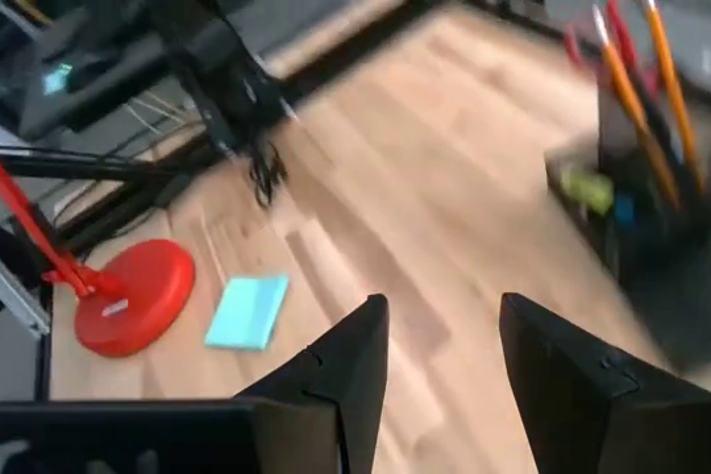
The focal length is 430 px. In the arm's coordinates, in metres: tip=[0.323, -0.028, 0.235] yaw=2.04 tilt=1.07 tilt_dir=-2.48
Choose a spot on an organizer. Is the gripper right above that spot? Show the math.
Organizer: pixel (665, 173)
Going straight down, the gripper lands: below the picture
Error right in the picture ~ 0.133 m
Error up in the picture ~ 0.192 m
Picture right, in the arm's axes = (cos(yaw), sin(yaw)) = (cos(2.04), sin(2.04)) = (-0.452, 0.892)
Picture up, in the arm's axes = (-sin(yaw), cos(yaw)) = (-0.892, -0.452)
Move = error right * picture right + error up * picture up = 0.133 * (-0.452, 0.892) + 0.192 * (-0.892, -0.452) = (-0.231, 0.032) m
New position = tip + move = (0.323, -0.028) + (-0.231, 0.032) = (0.092, 0.004) m
Length of the move = sqrt((-0.231)**2 + 0.032**2) = 0.233 m
Lined up (within 0.02 m)? 0.233 >= 0.02, so no
